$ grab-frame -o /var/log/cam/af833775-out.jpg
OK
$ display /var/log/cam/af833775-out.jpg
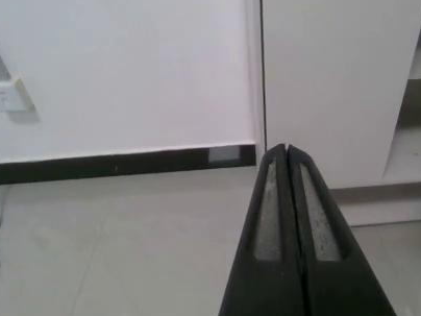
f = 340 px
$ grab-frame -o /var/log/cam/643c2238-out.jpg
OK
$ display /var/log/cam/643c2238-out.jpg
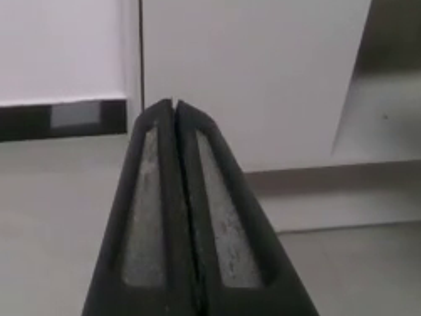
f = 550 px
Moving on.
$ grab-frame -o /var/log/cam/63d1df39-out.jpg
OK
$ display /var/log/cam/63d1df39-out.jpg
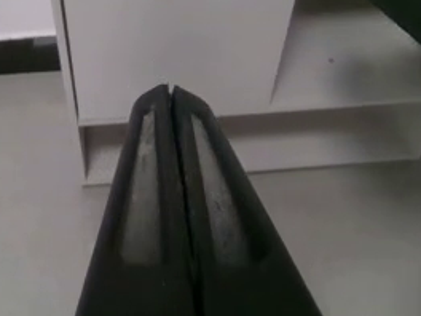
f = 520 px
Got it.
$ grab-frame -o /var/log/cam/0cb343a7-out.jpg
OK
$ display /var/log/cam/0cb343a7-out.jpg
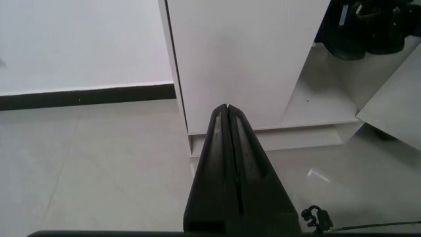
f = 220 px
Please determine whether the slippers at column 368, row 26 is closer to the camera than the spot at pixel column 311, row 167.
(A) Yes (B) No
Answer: (A)
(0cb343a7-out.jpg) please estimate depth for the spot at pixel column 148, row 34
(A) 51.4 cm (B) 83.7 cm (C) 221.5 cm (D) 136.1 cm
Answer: (A)
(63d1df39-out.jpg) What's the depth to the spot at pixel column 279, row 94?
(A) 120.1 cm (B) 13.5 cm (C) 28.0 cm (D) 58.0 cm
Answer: (D)
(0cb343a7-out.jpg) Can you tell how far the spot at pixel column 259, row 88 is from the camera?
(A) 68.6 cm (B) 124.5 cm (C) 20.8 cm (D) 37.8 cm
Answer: (D)
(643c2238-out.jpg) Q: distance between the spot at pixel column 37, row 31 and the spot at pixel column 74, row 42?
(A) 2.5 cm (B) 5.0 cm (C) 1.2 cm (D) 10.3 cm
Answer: (B)
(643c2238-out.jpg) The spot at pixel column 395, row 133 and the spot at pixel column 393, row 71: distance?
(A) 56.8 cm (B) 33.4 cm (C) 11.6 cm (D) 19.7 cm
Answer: (C)
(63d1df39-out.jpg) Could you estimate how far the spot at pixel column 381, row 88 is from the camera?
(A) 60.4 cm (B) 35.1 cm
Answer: (A)
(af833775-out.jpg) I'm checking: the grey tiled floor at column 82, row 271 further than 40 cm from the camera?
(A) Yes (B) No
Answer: (A)
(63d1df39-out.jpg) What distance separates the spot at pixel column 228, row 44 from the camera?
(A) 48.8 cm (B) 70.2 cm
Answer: (A)
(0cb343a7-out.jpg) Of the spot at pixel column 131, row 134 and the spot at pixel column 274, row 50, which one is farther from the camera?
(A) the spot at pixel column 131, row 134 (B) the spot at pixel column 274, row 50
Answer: (A)
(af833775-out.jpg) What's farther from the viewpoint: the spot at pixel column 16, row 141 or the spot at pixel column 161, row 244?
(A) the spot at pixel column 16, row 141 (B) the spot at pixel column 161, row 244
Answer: (A)
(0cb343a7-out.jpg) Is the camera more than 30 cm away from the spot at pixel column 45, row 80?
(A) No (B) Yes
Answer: (B)
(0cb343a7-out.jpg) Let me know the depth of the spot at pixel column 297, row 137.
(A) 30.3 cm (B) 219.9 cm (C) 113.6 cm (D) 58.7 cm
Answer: (D)
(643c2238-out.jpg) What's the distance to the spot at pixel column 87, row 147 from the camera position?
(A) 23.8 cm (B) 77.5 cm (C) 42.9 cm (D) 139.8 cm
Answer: (B)
